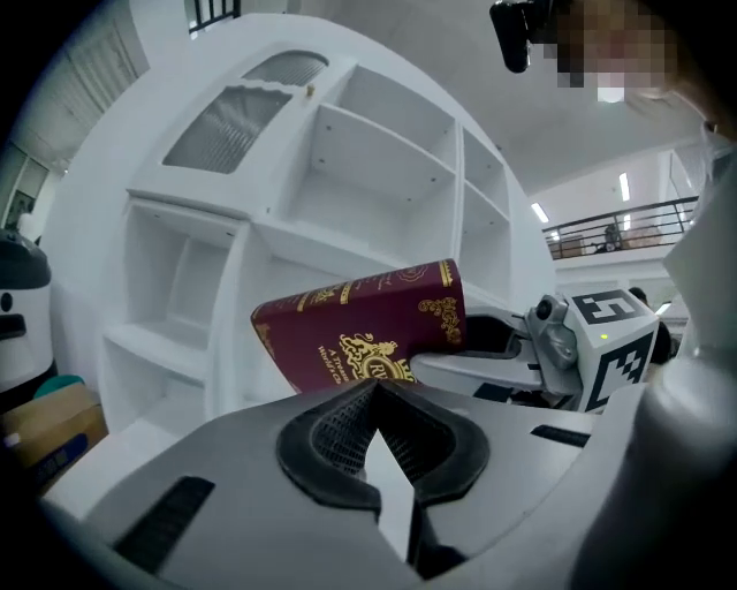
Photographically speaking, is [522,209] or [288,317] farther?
[522,209]

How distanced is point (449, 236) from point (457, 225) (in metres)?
0.041

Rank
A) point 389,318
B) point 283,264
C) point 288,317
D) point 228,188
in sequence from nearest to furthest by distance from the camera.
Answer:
point 389,318, point 288,317, point 228,188, point 283,264

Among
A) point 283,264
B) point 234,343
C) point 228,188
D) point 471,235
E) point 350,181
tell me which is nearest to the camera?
point 228,188

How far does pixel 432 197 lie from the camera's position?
48.4 cm

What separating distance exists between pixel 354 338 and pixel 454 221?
394mm

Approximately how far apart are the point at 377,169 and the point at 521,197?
141.3 cm

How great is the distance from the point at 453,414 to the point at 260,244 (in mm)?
382

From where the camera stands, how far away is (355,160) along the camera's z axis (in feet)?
1.397

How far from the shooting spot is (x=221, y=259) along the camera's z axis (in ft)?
1.253

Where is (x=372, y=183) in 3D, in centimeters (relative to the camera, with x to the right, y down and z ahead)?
(-0.1, -36.0, 51.0)

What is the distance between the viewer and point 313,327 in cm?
14.1

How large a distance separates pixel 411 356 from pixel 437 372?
0.024 meters

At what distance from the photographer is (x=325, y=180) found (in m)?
0.499

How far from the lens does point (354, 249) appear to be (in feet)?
0.946

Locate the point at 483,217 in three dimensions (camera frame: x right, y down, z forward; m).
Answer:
(0.385, -0.272, 0.522)

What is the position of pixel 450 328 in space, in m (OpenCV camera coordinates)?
(0.054, 0.024, 0.115)

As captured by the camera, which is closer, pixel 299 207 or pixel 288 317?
pixel 288 317

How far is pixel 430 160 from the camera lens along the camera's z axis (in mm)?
375

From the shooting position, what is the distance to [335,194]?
0.512m

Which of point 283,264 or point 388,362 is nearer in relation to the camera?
point 388,362

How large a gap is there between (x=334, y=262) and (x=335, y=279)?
0.138 metres

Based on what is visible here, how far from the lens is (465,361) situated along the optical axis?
10.9 centimetres
